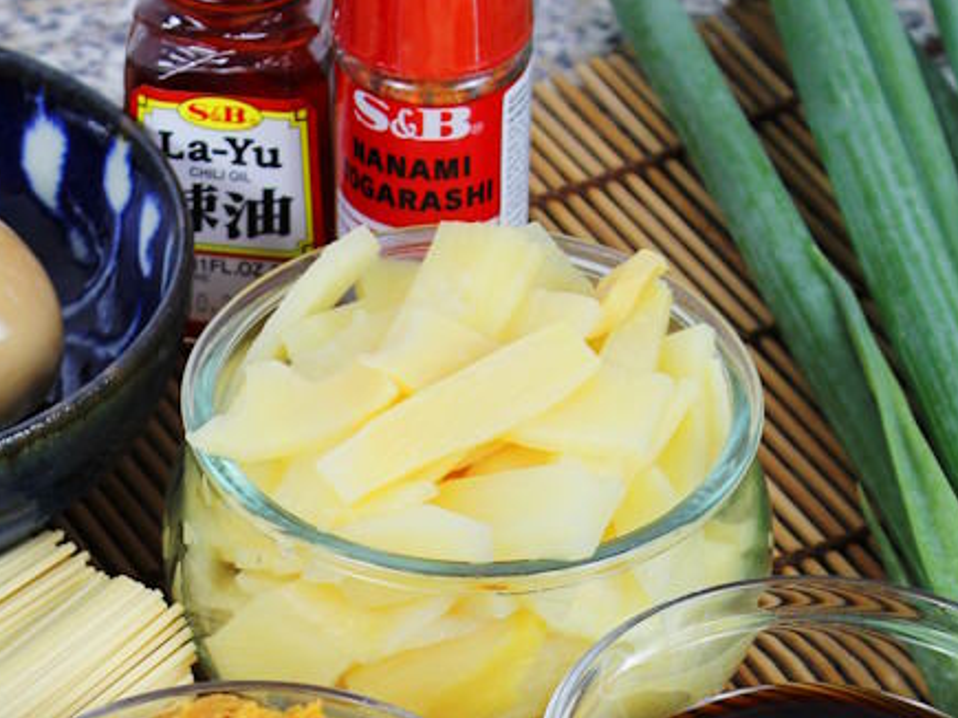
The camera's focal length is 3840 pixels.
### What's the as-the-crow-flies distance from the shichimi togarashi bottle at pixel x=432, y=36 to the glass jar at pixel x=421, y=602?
They're about 106 mm apart.

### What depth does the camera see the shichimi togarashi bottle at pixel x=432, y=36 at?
About 672 mm from the camera.

